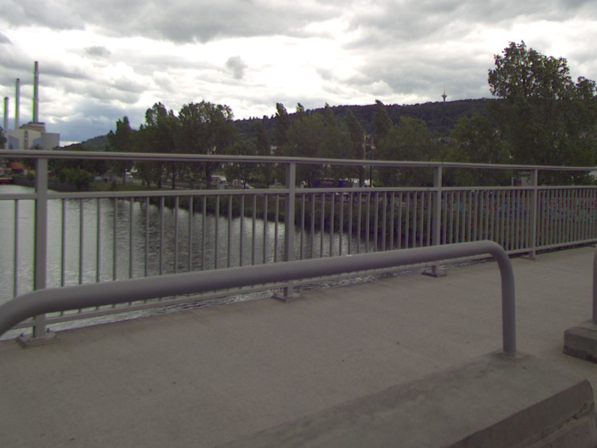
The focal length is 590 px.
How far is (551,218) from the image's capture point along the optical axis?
8.81 m

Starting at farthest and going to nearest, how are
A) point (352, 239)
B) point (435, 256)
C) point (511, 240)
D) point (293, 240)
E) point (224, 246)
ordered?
1. point (511, 240)
2. point (435, 256)
3. point (352, 239)
4. point (293, 240)
5. point (224, 246)

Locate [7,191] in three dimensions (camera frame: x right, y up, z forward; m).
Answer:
(-1.99, 0.22, 4.11)

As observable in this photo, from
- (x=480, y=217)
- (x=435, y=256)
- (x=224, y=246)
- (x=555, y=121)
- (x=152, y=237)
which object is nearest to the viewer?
(x=152, y=237)

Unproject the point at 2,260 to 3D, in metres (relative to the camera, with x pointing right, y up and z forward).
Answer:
(-2.01, -0.23, 4.13)

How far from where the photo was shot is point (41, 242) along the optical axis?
13.9 ft

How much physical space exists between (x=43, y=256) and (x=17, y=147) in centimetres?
76

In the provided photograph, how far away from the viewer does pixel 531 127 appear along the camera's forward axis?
253 feet

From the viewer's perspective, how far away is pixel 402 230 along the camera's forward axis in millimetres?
6562

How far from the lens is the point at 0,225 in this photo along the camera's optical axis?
4.05 m

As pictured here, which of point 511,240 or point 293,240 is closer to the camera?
point 293,240

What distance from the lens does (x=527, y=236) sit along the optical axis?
8418 millimetres

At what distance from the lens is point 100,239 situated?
4560mm

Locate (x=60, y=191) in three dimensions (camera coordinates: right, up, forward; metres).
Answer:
(-1.72, 0.23, 4.34)

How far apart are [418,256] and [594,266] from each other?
267 cm

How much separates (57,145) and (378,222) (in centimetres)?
341

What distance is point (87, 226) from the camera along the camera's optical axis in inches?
176

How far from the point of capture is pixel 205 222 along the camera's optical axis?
211 inches

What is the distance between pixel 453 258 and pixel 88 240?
14.8 feet

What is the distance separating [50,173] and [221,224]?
1.51 m

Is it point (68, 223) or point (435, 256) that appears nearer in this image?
point (68, 223)

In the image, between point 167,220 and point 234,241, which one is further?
point 234,241

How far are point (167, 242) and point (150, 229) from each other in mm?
189
